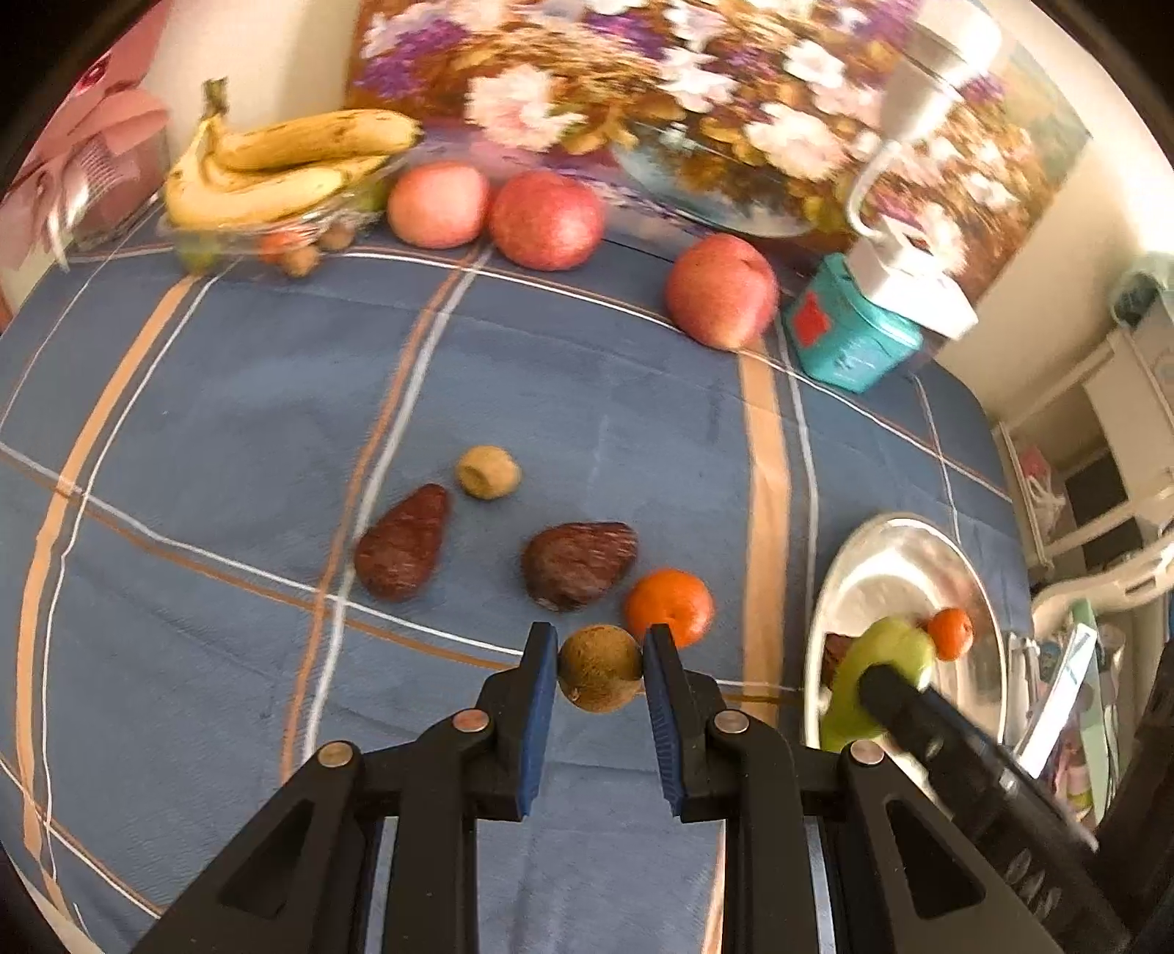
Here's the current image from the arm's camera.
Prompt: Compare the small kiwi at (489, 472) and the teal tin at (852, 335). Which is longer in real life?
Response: the teal tin

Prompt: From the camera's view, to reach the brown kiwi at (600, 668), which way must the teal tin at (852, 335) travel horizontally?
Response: left

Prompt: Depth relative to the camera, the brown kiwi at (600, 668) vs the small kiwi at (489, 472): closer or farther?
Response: closer

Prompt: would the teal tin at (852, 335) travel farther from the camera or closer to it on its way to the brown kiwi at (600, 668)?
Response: closer

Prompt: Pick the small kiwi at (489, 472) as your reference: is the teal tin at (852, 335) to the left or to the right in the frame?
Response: right

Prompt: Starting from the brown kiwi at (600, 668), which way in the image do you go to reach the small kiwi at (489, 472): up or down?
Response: up

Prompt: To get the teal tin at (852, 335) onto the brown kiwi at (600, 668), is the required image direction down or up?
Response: down

